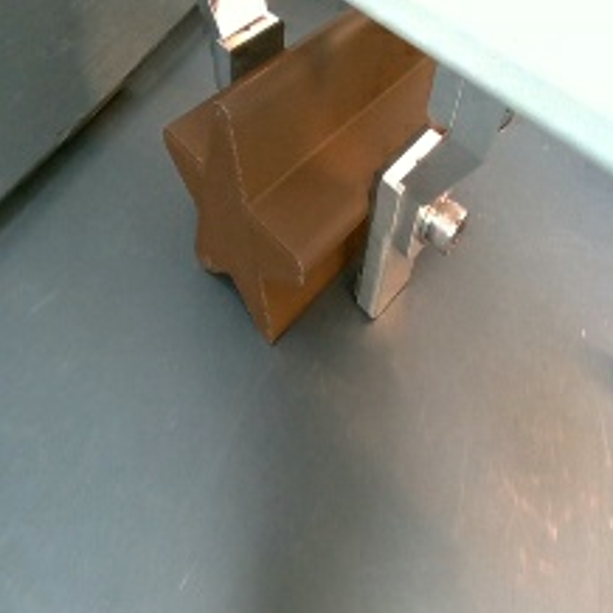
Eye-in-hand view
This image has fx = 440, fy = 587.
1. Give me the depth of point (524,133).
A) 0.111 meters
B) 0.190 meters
B
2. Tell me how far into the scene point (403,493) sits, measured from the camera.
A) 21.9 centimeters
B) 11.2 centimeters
B
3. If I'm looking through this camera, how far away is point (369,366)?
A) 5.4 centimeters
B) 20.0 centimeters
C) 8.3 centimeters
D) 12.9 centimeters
D
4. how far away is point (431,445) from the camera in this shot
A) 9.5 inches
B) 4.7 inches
B
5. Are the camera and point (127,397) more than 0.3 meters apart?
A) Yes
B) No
B
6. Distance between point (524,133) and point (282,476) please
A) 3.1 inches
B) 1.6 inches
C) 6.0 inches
C
